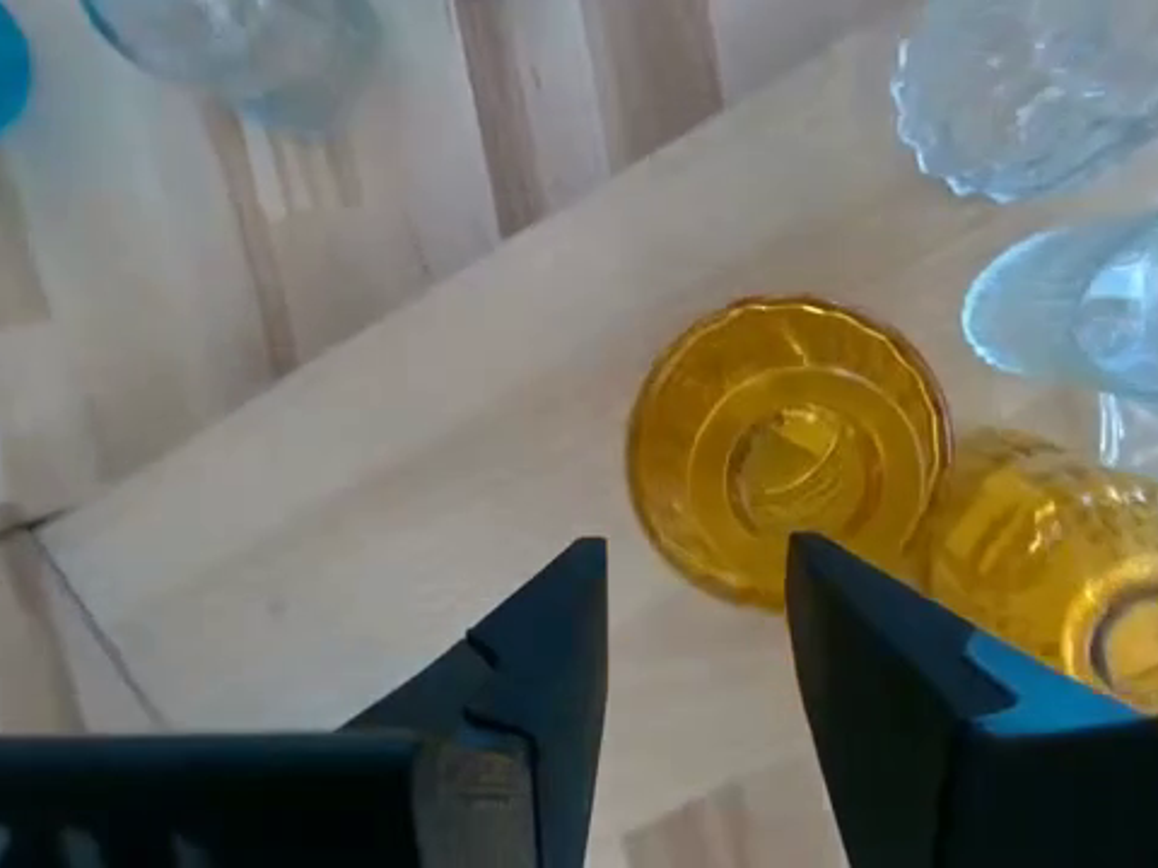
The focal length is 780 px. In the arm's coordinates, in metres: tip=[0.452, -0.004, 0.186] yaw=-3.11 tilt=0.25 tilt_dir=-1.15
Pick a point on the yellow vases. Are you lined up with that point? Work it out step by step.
Yellow vases: at (790, 481)
Where the gripper would land: (702, 493)
Error right in the picture ~ 0.017 m
Error up in the picture ~ 0.002 m
Picture right, in the arm's axes = (cos(yaw), sin(yaw)) = (cos(-3.11), sin(-3.11)) = (-1.000, -0.032)
Picture up, in the arm's axes = (-sin(yaw), cos(yaw)) = (0.032, -1.000)
Move = error right * picture right + error up * picture up = 0.017 * (-1.000, -0.032) + 0.002 * (0.032, -1.000) = (-0.017, -0.003) m
Goal = tip + move = (0.452, -0.004) + (-0.017, -0.003) = (0.435, -0.007) m
Distance to move = sqrt((-0.017)**2 + (-0.003)**2) = 0.017 m
Lined up (within 0.02 m)? 0.017 < 0.02, so yes
